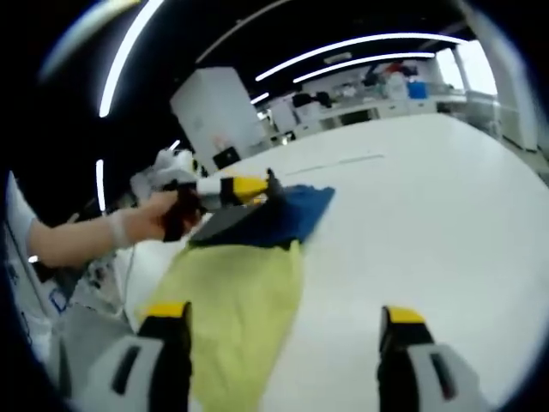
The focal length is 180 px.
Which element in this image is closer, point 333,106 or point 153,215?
point 153,215

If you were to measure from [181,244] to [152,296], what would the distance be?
0.673 feet

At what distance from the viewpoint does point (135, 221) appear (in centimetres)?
21.9

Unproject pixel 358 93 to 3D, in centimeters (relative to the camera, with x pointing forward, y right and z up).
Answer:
(400.8, 230.6, 386.9)

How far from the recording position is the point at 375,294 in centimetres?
14.7

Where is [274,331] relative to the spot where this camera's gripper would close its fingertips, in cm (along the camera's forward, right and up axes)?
(2.7, -1.9, -5.3)

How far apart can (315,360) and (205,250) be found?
1.026 feet

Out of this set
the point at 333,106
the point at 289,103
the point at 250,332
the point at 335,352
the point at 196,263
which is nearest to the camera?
the point at 335,352

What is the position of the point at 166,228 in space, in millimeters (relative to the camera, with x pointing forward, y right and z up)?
(242, -181, -10)

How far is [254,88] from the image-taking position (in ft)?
13.540

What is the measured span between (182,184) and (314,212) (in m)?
0.209

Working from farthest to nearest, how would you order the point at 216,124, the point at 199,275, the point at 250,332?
the point at 216,124
the point at 199,275
the point at 250,332

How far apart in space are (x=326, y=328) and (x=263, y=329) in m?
0.063

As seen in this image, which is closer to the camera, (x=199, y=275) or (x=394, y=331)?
(x=394, y=331)

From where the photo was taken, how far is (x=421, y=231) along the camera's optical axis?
0.172m

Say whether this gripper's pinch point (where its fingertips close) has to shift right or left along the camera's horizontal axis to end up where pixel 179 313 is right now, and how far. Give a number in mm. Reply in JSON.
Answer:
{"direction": "left", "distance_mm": 68}

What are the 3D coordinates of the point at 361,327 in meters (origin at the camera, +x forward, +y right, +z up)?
(0.128, 0.070, -0.093)

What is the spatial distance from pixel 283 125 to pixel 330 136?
1.811m

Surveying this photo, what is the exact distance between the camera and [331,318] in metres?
0.148

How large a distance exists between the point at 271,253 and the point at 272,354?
5.72 inches

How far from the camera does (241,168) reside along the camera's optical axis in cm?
104.7

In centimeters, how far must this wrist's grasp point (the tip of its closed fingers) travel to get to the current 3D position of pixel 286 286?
7.2

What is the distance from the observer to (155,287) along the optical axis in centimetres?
33.8

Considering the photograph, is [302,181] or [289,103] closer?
[302,181]

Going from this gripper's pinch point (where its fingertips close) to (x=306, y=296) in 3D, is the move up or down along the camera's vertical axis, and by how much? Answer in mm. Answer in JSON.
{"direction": "down", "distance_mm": 25}

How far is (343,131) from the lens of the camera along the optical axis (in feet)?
2.560

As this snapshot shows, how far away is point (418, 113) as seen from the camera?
1.384 meters
